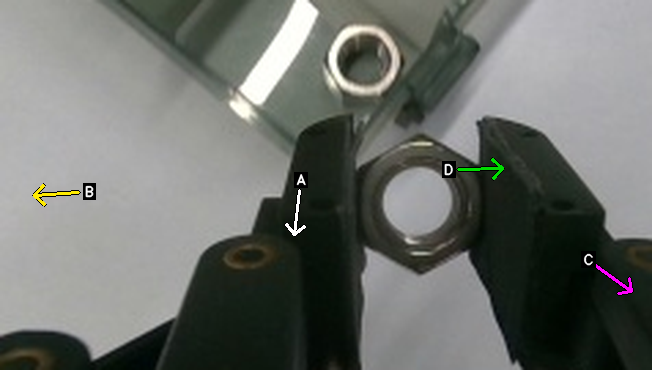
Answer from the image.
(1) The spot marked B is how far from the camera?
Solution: Approx. 186 millimetres
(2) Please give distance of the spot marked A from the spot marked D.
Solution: Approx. 37 millimetres
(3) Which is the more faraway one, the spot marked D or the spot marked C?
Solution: The spot marked D
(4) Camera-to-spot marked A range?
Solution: Approx. 85 millimetres
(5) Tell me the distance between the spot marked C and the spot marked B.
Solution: Approx. 170 millimetres
